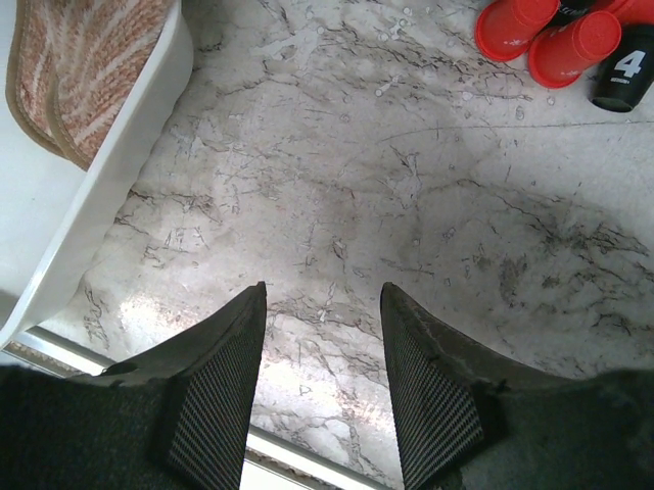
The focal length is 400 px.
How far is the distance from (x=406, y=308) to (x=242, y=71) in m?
0.21

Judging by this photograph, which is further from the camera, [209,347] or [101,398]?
[209,347]

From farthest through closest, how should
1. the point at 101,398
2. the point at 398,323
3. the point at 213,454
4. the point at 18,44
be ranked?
the point at 18,44, the point at 398,323, the point at 213,454, the point at 101,398

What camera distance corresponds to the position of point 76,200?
0.19 m

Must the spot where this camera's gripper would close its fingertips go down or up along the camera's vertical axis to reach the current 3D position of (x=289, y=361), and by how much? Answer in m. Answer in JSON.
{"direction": "down", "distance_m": 0.057}

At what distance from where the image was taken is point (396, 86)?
25.7 centimetres

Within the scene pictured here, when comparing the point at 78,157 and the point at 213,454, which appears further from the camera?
the point at 78,157

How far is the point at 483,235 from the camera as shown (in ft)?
0.86

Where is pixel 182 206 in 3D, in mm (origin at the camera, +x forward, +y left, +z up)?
(258, 95, 26)

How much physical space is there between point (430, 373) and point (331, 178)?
194mm

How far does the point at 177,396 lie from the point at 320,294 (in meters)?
0.20

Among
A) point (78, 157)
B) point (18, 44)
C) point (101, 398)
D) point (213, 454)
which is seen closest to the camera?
point (101, 398)

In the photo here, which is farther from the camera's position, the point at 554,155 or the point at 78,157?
the point at 554,155

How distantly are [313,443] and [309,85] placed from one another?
9.25 inches

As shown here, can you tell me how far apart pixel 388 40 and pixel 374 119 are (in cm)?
5.2

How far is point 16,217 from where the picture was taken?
258 mm

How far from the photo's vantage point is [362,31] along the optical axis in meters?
0.26

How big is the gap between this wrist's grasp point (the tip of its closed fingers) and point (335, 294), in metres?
0.11

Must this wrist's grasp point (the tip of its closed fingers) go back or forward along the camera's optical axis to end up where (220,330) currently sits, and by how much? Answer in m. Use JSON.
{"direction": "back", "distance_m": 0.051}

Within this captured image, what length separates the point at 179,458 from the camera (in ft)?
0.22

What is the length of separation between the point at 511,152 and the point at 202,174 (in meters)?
0.20

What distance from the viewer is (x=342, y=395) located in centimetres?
26.5

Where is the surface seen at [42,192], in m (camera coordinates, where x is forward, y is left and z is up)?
(0.257, 0.186, 0.036)

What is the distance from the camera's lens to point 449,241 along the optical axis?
0.856 feet

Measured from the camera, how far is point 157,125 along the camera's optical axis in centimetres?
23.7

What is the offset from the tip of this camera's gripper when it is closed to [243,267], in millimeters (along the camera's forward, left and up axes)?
(112, 50, 5)

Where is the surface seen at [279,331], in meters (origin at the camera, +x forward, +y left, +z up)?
(0.263, 0.033, -0.055)
